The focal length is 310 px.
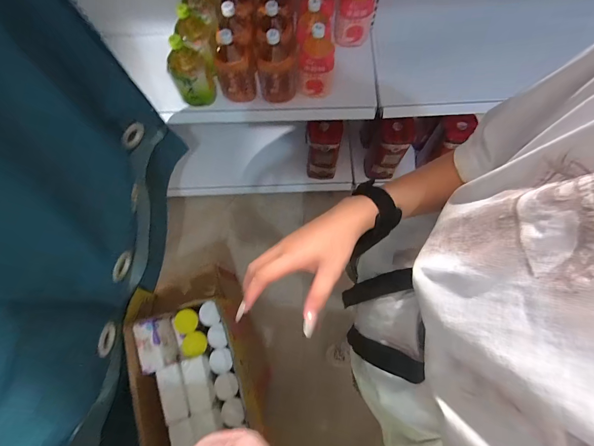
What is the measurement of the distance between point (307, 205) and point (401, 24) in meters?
0.862

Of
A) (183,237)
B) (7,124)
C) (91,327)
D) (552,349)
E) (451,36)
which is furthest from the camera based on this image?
(183,237)

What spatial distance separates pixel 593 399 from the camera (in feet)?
0.545

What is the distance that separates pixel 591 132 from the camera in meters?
0.196

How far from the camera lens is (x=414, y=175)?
37.7 centimetres

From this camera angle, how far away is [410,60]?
1091 millimetres

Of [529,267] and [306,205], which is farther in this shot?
[306,205]

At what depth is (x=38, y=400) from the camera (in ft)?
1.727

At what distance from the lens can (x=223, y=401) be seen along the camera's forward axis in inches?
31.65

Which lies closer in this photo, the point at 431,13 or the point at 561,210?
the point at 561,210

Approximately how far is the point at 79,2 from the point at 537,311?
49.49 inches

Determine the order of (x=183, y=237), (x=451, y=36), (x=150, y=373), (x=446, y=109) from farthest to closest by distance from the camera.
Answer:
(x=183, y=237)
(x=451, y=36)
(x=446, y=109)
(x=150, y=373)

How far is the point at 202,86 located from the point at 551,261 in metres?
0.847

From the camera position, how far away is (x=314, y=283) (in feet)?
1.023

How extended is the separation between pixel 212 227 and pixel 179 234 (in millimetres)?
157

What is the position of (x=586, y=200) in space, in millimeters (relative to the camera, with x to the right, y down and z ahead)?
(172, -13, 181)

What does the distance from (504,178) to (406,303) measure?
0.586 ft

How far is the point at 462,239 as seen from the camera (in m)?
0.263

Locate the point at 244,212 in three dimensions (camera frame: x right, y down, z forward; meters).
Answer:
(-0.266, -0.055, 1.535)

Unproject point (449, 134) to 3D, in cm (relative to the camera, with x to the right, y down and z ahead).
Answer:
(52.5, -30.6, 105.0)

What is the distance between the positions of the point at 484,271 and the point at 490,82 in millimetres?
1323

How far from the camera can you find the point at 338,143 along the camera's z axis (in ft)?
3.509

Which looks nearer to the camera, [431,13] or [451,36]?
[431,13]
